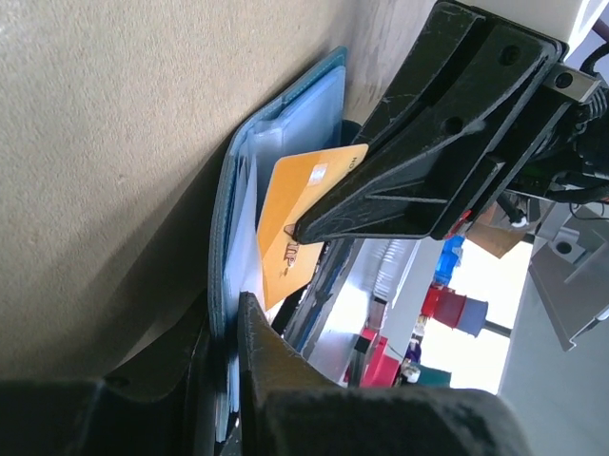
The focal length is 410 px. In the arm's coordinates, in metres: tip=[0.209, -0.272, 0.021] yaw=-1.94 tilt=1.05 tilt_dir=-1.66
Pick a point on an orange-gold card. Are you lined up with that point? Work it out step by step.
Orange-gold card: pixel (307, 173)
Where the gripper would land if it went straight down: (191, 282)
Error right in the picture: about 0.049 m
Error up in the picture: about 0.031 m
Picture right, in the arm's axes = (cos(yaw), sin(yaw)) = (cos(-1.94), sin(-1.94)) = (-0.361, -0.933)
Picture up, in the arm's axes = (-sin(yaw), cos(yaw)) = (0.933, -0.361)
Move = error right * picture right + error up * picture up = 0.049 * (-0.361, -0.933) + 0.031 * (0.933, -0.361) = (0.011, -0.057) m
Target = tip + move = (0.209, -0.272) + (0.011, -0.057) = (0.220, -0.329) m
Distance to move = sqrt(0.011^2 + (-0.057)^2) = 0.058 m
Lined up (within 0.02 m)? 0.058 >= 0.02, so no
